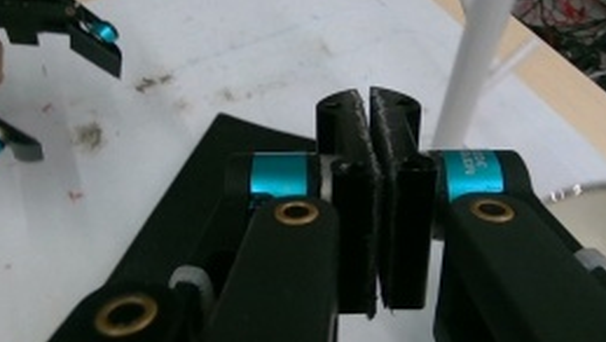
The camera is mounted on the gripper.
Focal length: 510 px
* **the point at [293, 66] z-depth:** 0.440 meters
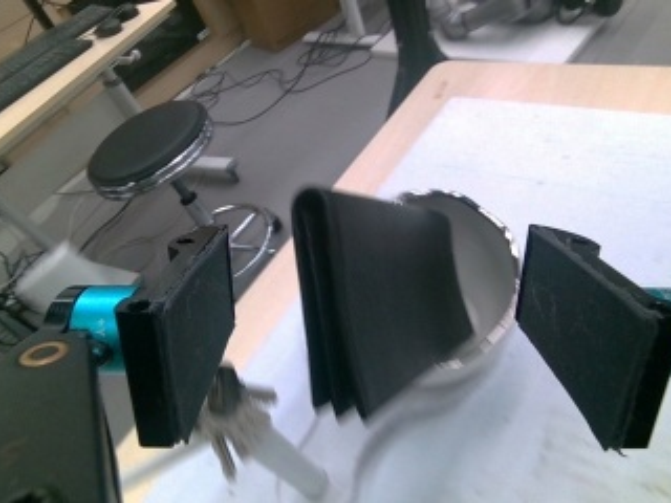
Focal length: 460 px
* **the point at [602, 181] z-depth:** 0.416 meters
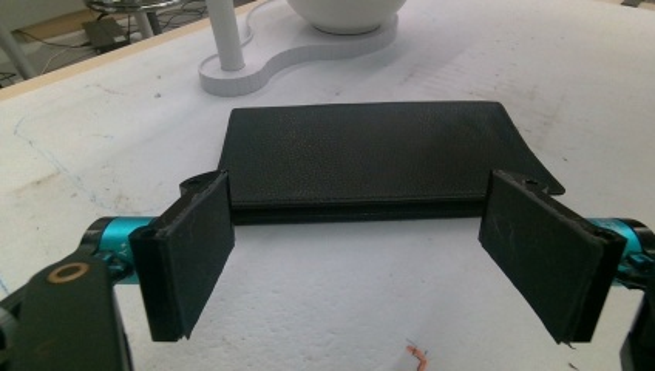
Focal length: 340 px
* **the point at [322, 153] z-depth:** 0.201 meters
